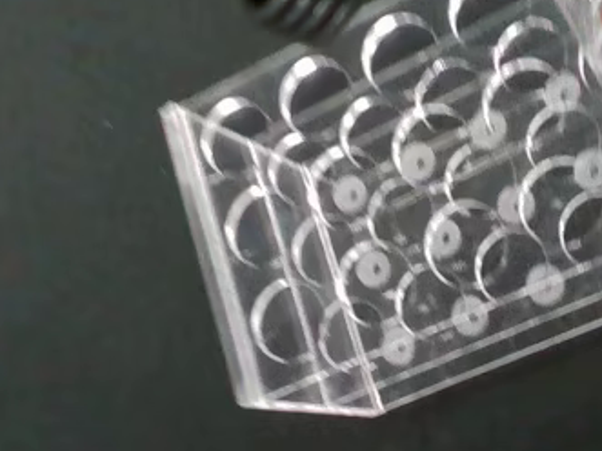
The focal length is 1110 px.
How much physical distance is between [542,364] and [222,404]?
0.104 meters

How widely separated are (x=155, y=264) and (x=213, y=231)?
98mm

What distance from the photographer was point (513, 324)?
311 mm

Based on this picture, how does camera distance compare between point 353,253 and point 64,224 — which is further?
point 64,224

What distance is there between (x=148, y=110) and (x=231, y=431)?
0.113 metres

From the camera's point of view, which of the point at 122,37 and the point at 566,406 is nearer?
the point at 566,406

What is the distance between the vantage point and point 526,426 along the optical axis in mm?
307

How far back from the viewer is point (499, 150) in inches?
12.53

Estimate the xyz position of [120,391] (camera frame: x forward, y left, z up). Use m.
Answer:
(0.371, 0.058, -0.054)

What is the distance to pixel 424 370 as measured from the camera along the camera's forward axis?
0.322 m

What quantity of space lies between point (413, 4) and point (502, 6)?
0.060m

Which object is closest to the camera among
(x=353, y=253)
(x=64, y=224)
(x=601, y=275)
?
(x=601, y=275)

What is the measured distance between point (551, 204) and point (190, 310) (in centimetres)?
12.4

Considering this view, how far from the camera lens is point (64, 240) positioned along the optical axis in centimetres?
39.2

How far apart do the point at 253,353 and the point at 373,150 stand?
0.297 feet

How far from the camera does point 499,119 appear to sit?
12.56 inches

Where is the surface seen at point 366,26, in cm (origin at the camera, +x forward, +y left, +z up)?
(27.5, -1.6, 5.0)

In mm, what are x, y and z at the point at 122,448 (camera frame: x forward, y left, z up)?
(368, 57, -72)

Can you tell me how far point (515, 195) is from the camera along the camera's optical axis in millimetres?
314

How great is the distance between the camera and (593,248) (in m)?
0.302

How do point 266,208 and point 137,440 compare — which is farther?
point 137,440

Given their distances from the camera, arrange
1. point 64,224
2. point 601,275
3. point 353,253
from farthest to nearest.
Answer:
point 64,224 → point 353,253 → point 601,275

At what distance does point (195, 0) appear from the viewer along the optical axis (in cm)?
38.2
